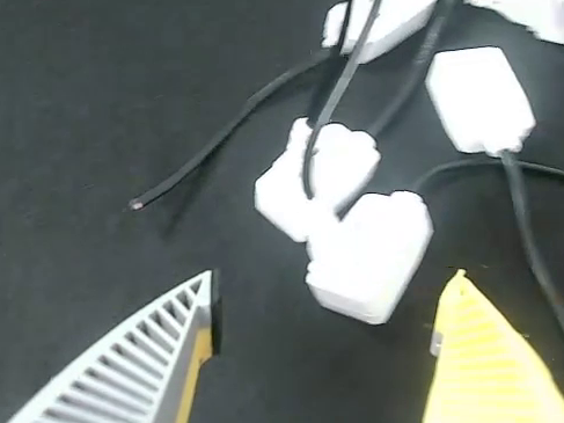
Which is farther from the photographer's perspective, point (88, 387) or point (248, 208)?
point (248, 208)

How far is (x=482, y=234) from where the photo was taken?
8.63 inches

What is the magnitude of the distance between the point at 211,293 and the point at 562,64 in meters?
0.226

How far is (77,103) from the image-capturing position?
0.243 m

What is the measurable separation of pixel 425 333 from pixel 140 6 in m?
0.212

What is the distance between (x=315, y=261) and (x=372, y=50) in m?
0.119

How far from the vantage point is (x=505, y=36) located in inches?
10.57

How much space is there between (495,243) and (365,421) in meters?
0.089

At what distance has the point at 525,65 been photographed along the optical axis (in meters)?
0.260

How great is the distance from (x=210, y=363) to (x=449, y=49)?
0.617 ft

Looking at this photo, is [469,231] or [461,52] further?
[461,52]

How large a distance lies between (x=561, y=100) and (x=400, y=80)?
7.4 cm

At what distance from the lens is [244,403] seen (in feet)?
0.613

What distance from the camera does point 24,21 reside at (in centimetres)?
26.5

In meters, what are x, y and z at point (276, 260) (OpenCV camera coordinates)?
(-0.002, 0.020, 0.211)

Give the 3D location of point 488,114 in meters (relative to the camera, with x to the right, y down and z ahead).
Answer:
(0.090, -0.043, 0.235)

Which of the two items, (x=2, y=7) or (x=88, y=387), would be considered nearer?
(x=88, y=387)

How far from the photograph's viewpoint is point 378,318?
18.7cm

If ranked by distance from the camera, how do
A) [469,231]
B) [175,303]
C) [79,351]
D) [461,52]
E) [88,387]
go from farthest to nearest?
1. [461,52]
2. [469,231]
3. [79,351]
4. [175,303]
5. [88,387]

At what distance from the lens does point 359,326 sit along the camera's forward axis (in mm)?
200

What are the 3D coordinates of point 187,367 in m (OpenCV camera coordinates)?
(-0.019, 0.031, 0.102)

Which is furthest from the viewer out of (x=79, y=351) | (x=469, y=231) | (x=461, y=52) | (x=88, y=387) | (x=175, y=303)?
(x=461, y=52)

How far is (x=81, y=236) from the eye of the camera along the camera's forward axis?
21.3 cm
